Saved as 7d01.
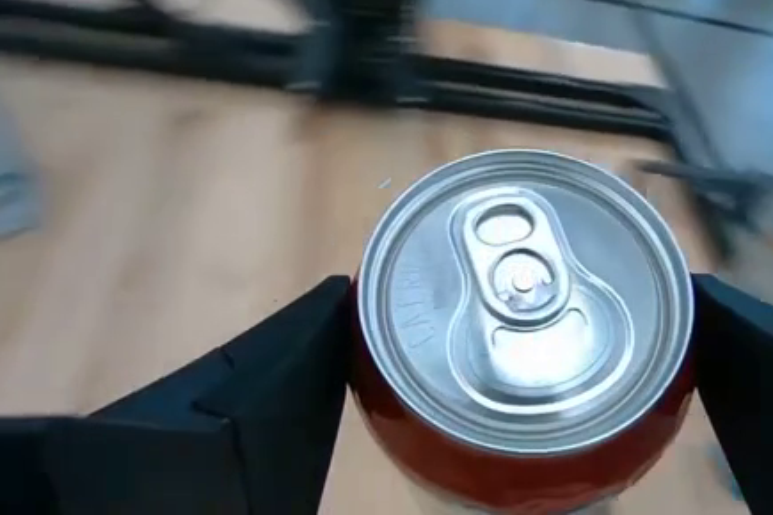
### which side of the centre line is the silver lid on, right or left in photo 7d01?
right

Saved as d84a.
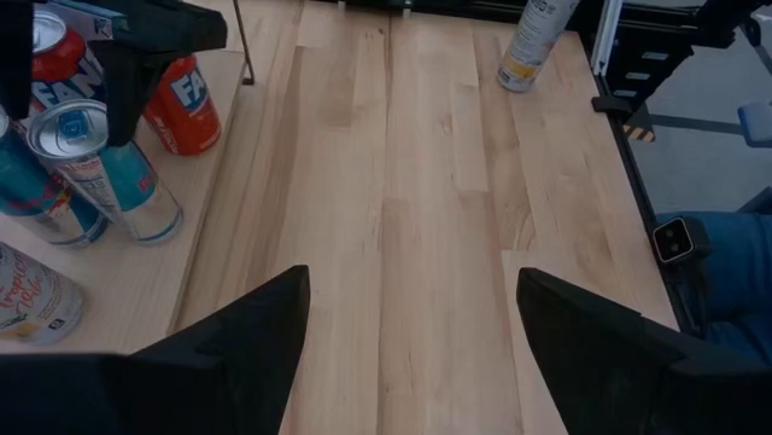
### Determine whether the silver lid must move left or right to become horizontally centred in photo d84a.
right

